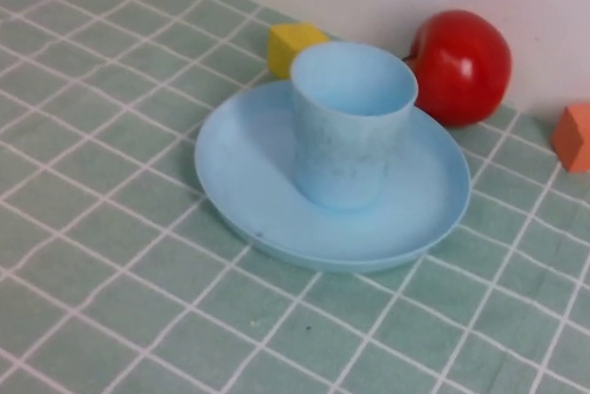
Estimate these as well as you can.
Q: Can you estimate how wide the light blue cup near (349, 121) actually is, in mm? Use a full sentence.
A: Measured across, the light blue cup near (349, 121) comes to 69 mm.
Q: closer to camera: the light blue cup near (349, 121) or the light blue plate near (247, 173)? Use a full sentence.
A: When the light blue cup near (349, 121) and the light blue plate near (247, 173) are compared by distance to the camera, the closer is the light blue cup.
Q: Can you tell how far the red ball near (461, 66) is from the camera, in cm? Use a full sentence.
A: The estimated depth of the red ball near (461, 66) from the camera is 50.6 cm.
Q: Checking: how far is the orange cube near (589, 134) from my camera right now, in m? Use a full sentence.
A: The distance from the camera to the orange cube near (589, 134) is 0.516 m.
